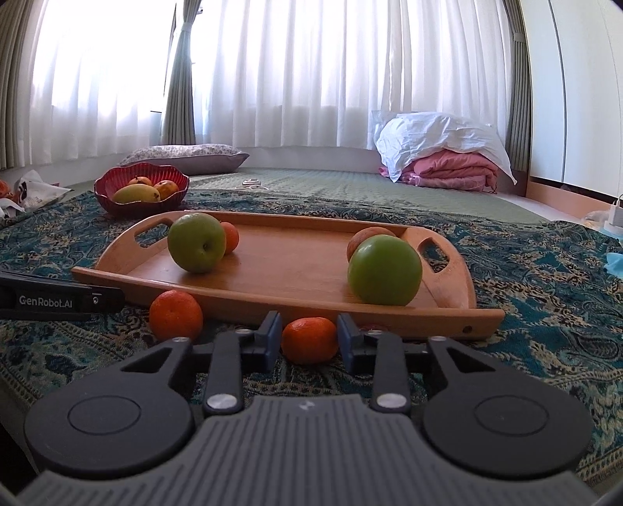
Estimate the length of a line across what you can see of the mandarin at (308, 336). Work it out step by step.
Physical span ≈ 2.8 cm
Edge pixels: (307, 317), (310, 364)
Span in the image = √((310 − 307)² + (364 − 317)²) = 47 px
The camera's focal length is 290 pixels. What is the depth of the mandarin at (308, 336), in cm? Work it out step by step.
Depth = focal length × physical span ÷ span in the image = 290 × 2.8 ÷ 47 = 17.3 cm
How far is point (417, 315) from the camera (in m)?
0.185
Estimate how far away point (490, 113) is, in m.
1.437
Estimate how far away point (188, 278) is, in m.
0.259
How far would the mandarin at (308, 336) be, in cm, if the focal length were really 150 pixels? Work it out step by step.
Depth = focal length × physical span ÷ span in the image = 150 × 2.8 ÷ 47 = 8.9 cm
